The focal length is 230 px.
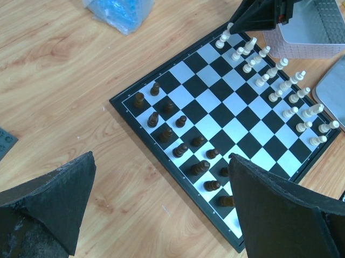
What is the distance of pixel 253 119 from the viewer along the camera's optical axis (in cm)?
43.0

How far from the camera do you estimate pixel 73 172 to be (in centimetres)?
10.9

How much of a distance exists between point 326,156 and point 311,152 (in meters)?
0.056

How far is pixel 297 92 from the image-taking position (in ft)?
1.469

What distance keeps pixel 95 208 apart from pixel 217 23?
1.458ft

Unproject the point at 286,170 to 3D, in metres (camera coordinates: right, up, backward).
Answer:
(0.199, -0.072, -0.413)

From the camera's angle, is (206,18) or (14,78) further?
(206,18)

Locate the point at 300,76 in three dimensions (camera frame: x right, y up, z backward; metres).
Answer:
(0.227, 0.093, -0.422)

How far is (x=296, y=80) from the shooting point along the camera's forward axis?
0.431 meters

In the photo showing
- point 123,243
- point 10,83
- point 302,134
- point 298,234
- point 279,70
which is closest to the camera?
point 298,234

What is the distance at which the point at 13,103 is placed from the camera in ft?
1.207

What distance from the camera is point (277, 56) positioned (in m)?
0.510

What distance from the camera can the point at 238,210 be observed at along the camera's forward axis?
0.429 feet

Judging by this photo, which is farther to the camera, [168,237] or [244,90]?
[244,90]

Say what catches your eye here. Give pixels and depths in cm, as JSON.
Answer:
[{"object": "board", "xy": [222, 115], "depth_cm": 41.9}]

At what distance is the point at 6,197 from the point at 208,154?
1.086ft

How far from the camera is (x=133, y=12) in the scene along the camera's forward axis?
0.425 m

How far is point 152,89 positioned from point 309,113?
0.979ft
